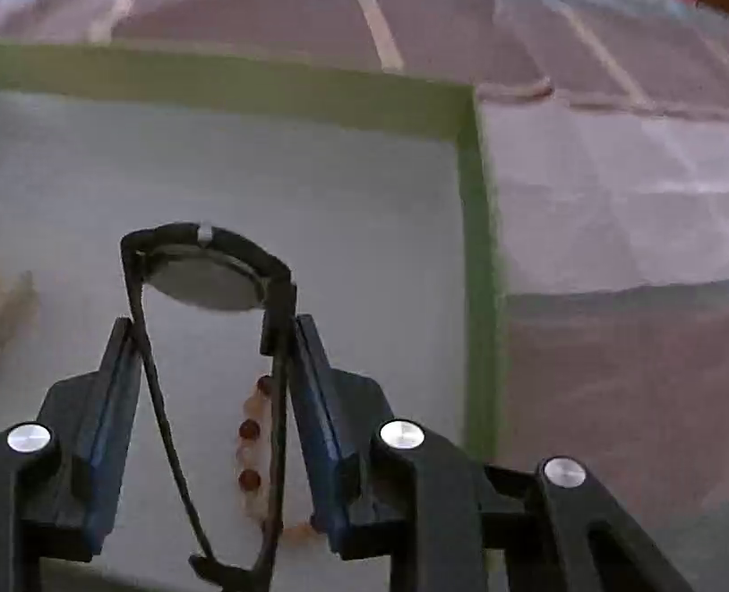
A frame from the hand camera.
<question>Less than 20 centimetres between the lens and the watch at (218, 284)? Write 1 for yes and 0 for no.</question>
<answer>1</answer>
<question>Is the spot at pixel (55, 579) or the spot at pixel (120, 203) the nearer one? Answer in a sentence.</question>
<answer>The spot at pixel (55, 579) is closer.</answer>
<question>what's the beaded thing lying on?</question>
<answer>it's on a plain whitish surface edged with a green border.</answer>
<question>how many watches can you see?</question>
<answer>just one</answer>
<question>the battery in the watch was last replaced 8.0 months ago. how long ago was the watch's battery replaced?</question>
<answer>it was replaced 8.0 months ago.</answer>
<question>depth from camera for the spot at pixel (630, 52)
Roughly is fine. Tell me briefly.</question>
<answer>Somewhere near 42 centimetres.</answer>
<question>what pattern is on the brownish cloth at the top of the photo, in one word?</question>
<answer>stripes</answer>
